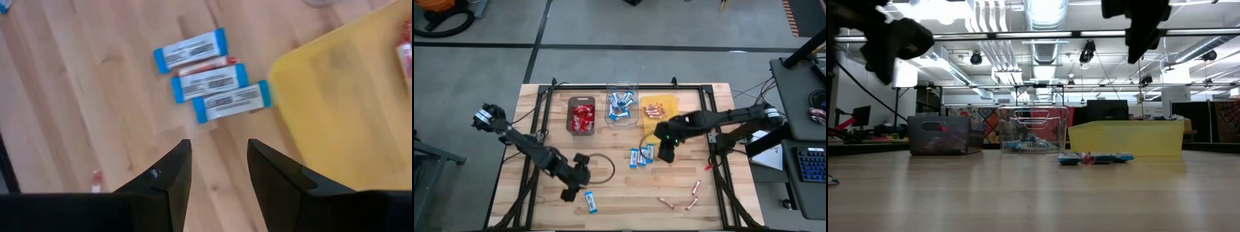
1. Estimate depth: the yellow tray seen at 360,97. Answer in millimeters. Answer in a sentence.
That's 246 mm.
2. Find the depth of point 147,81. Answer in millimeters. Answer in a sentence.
It's 285 mm away.
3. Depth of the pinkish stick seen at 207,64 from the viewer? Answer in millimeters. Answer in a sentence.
I'd say 261 mm.
